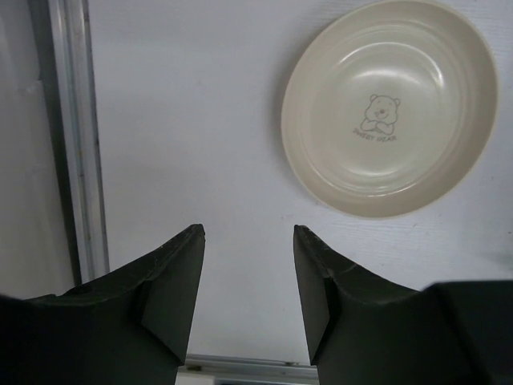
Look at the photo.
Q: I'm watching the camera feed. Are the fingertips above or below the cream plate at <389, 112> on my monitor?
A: Below
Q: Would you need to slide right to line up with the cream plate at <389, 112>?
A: Yes
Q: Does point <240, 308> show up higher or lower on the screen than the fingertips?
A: Lower
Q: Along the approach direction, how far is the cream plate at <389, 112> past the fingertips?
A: 167 millimetres
